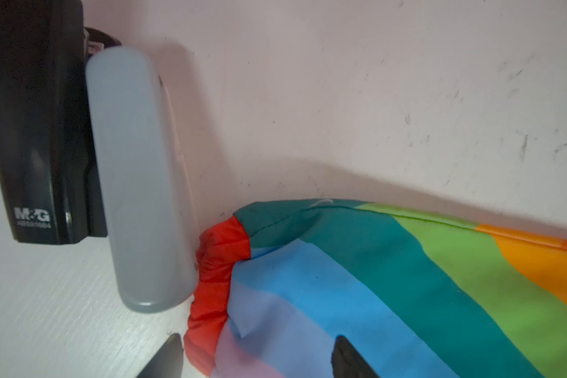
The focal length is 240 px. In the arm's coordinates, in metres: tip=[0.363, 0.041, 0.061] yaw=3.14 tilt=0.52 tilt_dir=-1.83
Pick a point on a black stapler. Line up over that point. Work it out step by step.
Black stapler: pixel (36, 129)
Going straight down, the gripper lands at: (244, 318)
Offset right in the picture ~ -0.083 m
Offset up in the picture ~ 0.081 m
Picture right, in the arm's axes = (cos(yaw), sin(yaw)) = (cos(3.14), sin(3.14)) = (-1.000, 0.002)
Picture up, in the arm's axes = (-sin(yaw), cos(yaw)) = (-0.002, -1.000)
Move = offset right * picture right + offset up * picture up = -0.083 * (-1.000, 0.002) + 0.081 * (-0.002, -1.000) = (0.083, -0.081) m
Goal = tip + move = (0.363, 0.041) + (0.083, -0.081) = (0.446, -0.040) m
Length of the move = sqrt(0.083**2 + (-0.081)**2) = 0.116 m
Lined up before the move (within 0.02 m)? 0.116 >= 0.02, so no
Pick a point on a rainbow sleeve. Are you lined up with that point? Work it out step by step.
Rainbow sleeve: pixel (395, 299)
Going straight down, the gripper lands at: (244, 318)
Offset right in the picture ~ 0.085 m
Offset up in the picture ~ 0.005 m
Picture right, in the arm's axes = (cos(yaw), sin(yaw)) = (cos(3.14), sin(3.14)) = (-1.000, 0.002)
Picture up, in the arm's axes = (-sin(yaw), cos(yaw)) = (-0.002, -1.000)
Move = offset right * picture right + offset up * picture up = 0.085 * (-1.000, 0.002) + 0.005 * (-0.002, -1.000) = (-0.085, -0.005) m
Goal = tip + move = (0.363, 0.041) + (-0.085, -0.005) = (0.278, 0.036) m
Length of the move = sqrt((-0.085)**2 + (-0.005)**2) = 0.085 m
Lined up (within 0.02 m)? 0.085 >= 0.02, so no
